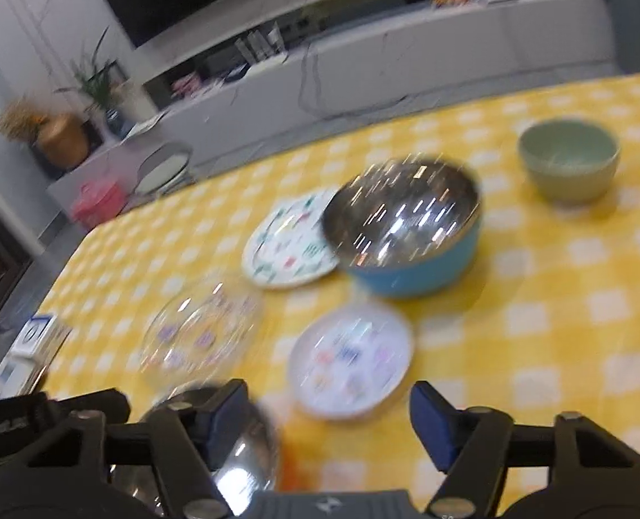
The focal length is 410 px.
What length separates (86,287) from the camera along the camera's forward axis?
585 mm

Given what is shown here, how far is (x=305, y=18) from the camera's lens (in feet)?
5.276

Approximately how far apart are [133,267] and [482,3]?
1.505 metres

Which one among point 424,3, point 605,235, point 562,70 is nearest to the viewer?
point 605,235

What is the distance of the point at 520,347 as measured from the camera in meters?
0.248

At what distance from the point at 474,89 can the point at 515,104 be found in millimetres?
1092

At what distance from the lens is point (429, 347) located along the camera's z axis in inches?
10.97

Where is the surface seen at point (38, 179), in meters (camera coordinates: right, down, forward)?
(-1.800, -0.543, 2.240)

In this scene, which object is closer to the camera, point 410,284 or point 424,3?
point 410,284

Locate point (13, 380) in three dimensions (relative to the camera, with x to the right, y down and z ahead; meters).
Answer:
(-0.419, 0.155, 0.446)

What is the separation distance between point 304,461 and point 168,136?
6.142ft

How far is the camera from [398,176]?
33.2 centimetres

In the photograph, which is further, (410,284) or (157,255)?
(157,255)

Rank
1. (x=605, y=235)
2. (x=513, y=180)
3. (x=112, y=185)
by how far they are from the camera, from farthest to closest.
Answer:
1. (x=112, y=185)
2. (x=513, y=180)
3. (x=605, y=235)

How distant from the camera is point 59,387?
428 millimetres

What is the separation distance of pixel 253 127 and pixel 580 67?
137.3 centimetres

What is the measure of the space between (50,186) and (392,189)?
99.08 inches

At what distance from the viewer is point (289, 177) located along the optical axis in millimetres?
548

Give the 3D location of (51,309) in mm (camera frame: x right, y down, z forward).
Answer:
(-448, 76, 598)

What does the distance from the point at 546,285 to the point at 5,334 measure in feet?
6.107

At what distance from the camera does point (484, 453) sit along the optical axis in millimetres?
70

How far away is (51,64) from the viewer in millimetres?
1816

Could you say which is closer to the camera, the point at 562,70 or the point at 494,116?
the point at 494,116
